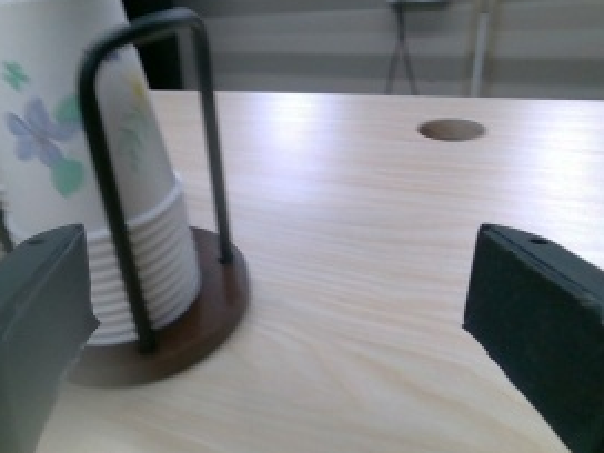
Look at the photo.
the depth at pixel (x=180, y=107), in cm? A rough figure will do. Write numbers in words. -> Fifty centimetres.
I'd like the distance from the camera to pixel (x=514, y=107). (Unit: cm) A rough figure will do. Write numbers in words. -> Forty-three centimetres.
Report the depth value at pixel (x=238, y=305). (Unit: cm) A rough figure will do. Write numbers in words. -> Twenty-one centimetres.
